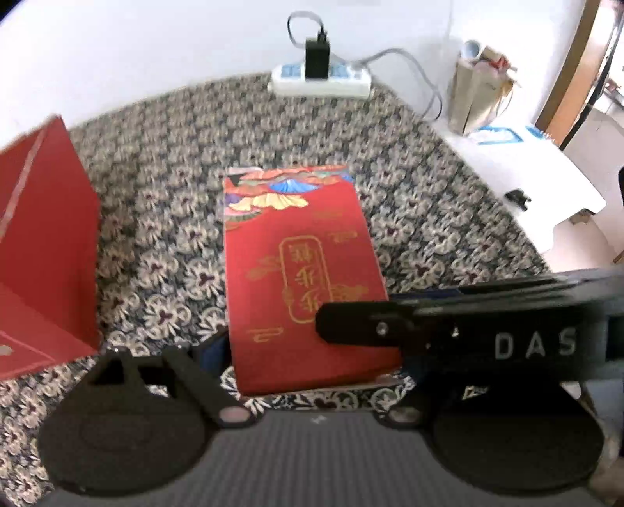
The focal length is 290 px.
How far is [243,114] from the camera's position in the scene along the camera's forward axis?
0.389 m

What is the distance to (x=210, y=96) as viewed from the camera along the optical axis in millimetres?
427

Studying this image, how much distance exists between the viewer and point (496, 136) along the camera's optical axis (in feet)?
2.341

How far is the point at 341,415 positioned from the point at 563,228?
80.82 inches

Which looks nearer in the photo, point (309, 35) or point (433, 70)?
point (309, 35)

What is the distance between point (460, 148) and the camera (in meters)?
0.632

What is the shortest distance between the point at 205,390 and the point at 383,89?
21.92 inches

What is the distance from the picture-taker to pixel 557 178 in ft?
2.129

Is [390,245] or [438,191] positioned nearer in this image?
[390,245]

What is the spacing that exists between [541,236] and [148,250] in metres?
0.683

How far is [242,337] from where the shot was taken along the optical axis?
0.128 m

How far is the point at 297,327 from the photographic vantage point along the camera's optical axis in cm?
13.1

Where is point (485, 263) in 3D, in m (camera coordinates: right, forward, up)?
(0.169, 0.268, -0.004)

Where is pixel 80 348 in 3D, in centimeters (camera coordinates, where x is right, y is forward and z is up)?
(-19.3, 16.4, -7.2)

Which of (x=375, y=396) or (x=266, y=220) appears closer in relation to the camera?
(x=266, y=220)

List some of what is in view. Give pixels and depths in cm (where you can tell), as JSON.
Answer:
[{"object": "paper bag", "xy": [475, 93], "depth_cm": 56.9}, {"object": "white low table", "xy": [527, 175], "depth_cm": 61.6}, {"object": "open plain red box", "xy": [46, 241]}, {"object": "patterned carpet", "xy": [163, 202], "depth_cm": 27.8}, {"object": "black charger", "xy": [317, 60], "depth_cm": 37.2}]

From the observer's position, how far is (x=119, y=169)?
0.309m

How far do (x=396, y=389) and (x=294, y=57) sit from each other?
0.606 m
